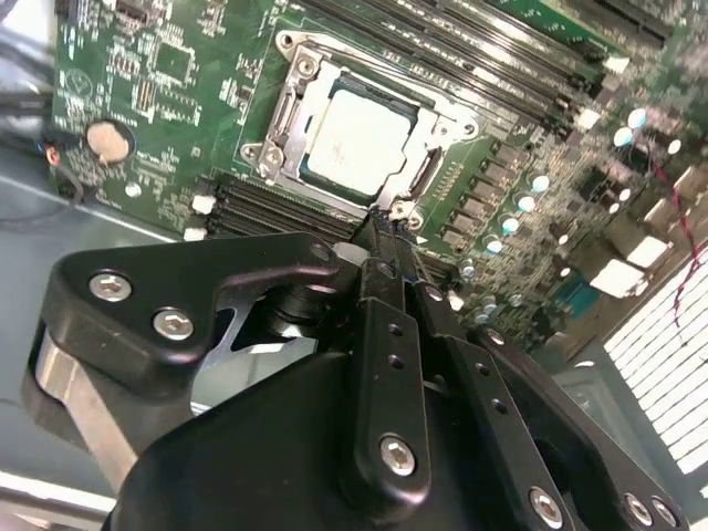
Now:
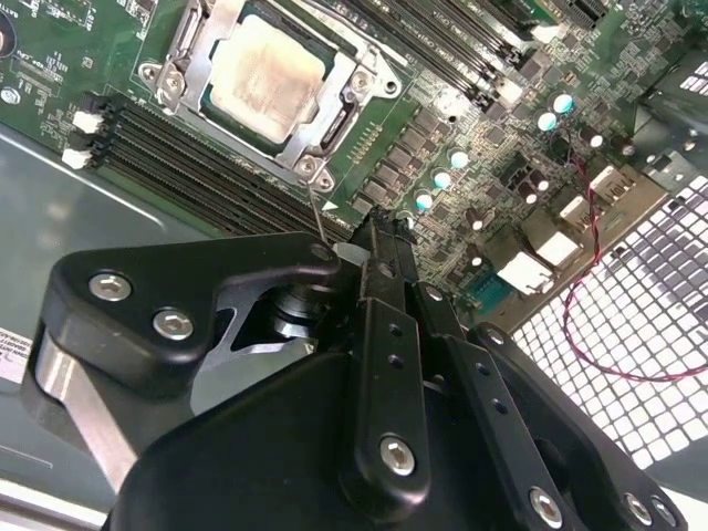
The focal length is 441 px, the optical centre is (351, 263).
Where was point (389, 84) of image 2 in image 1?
[467, 126]
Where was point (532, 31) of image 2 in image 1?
[604, 63]
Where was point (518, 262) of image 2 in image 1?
[611, 270]
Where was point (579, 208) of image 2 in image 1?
[662, 210]
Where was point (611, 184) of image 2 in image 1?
[693, 183]
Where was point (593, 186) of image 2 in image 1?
[677, 187]
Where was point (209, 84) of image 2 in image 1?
[306, 154]
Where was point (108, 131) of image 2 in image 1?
[221, 208]
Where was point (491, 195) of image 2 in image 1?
[572, 208]
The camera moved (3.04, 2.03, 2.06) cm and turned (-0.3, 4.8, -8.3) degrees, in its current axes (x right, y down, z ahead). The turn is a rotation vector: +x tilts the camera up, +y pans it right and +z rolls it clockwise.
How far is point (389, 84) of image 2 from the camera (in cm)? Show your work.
In image 1: (467, 126)
Lens distortion: small
Without the rotation = (467, 126) rotated by (0.3, -4.8, 8.3) degrees = (447, 141)
Parallax in x = 447 − 389 = 58 px
Pixels from centre = 447 − 351 = 96 px
Depth = (focal length × move right − pixels from centre × move ahead) ÷ parallax = (441 × 3.04 − 96 × 2.06) ÷ 58 = (1340.64 − 197.76) ÷ 58 = 1142.88 ÷ 58 = 19.7 cm
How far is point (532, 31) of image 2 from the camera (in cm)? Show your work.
In image 1: (604, 63)
Lens distortion: small
Without the rotation = (604, 63) rotated by (0.3, -4.8, 8.3) degrees = (582, 104)
Parallax in y = 104 − 31 = 73 px
Pixels from centre = 104 − 263 = -159 px
Depth = (focal length × move down − pixels from centre × move ahead) ÷ parallax = (441 × 2.03 − (-159) × 2.06) ÷ 73 = (895.23 − (-327.54)) ÷ 73 = 1222.77 ÷ 73 = 16.8 cm
